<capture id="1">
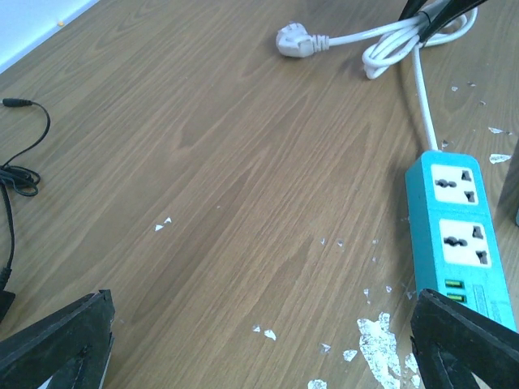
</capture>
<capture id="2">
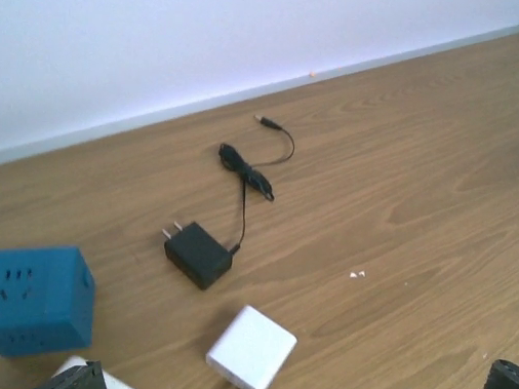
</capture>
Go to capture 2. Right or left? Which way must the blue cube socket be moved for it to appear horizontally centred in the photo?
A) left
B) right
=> B)
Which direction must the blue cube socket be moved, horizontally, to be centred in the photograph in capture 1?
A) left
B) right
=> A)
